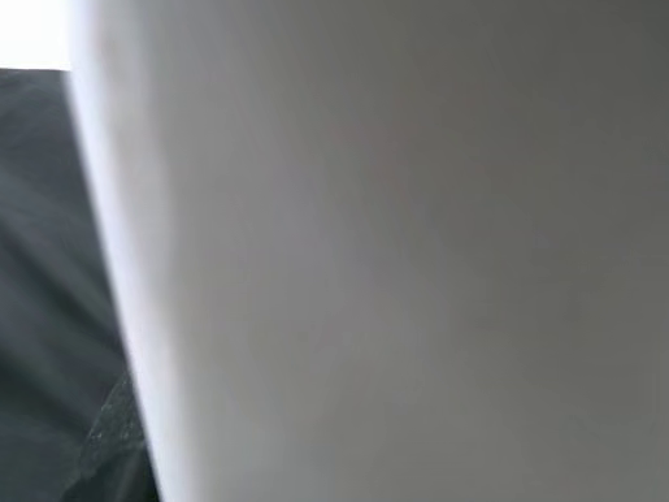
what is distance of the point at (583, 33) to the camera
Use mm. Tell me briefly. I'd estimate 45mm.
Measure the straight-line distance from the panel at (413, 229) to the point at (181, 77). Use mm. Tell me briefly. Roughly 28mm in a straight line.
Tell me the distance from the viewpoint to the panel at (413, 229). Use mm. Tell me briefly. It's roughly 51mm from the lens.
Depth to the point at (383, 433), please. Use mm. Tell me briefly. The depth is 63mm.
Where along the depth axis is the point at (457, 450), counting from the camera? Use mm. Tell me briefly. The point at (457, 450) sits about 65mm away.
Estimate the distance that separates the point at (383, 392) and the point at (457, 450). Use mm. Tell me briefly. I get 13mm.
Judging from the image, how far is the point at (383, 433) from the point at (502, 420)? Use mm. Tell me briefly. Close to 14mm.
The point at (502, 420) closer than 40mm to the lens? (yes/no) No
